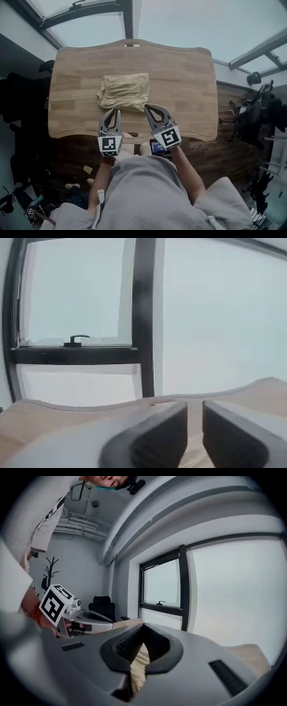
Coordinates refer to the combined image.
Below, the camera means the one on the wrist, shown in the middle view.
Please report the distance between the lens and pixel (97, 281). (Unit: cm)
93.0 cm

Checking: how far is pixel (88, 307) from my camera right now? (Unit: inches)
38.1 in

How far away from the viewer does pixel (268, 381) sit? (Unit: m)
0.665 m

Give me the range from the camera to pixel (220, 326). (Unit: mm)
981 mm

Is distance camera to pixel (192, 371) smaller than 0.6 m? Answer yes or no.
no

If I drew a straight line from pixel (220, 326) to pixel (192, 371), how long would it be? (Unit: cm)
38.9 cm

